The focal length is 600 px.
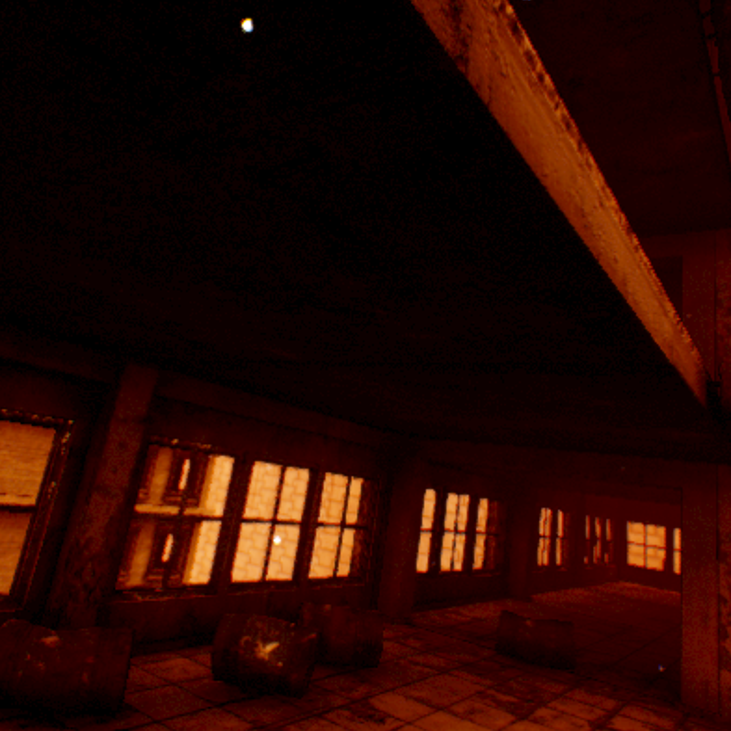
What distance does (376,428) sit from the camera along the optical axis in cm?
909

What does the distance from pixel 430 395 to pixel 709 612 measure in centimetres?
435

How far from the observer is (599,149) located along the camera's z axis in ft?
20.4

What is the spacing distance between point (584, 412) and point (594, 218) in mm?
3256

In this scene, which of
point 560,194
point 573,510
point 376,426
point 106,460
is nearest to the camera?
point 560,194

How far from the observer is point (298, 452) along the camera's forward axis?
7889 millimetres

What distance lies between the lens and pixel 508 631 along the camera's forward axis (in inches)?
309

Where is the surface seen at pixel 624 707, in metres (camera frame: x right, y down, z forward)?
(2.71, 3.53, 6.47)

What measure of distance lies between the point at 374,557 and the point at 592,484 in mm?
5637

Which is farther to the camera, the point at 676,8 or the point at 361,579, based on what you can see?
the point at 361,579

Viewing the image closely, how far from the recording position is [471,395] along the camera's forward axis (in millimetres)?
4937

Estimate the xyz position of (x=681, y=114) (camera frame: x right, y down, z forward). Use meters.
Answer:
(3.06, -2.43, 5.47)

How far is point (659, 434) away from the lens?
5498 mm

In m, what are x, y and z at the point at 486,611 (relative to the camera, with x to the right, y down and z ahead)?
(2.17, 4.29, 10.92)

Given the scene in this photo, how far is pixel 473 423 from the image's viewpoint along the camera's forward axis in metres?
6.71

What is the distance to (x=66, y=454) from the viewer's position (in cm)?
546

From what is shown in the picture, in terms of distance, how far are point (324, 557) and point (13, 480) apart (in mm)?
35243

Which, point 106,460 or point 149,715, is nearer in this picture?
point 149,715

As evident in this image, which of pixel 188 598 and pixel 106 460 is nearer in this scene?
pixel 106 460

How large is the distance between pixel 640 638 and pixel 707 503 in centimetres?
463

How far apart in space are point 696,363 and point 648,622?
10469 mm

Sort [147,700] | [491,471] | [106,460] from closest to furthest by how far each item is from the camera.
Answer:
1. [147,700]
2. [106,460]
3. [491,471]

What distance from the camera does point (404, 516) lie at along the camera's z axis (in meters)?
9.25
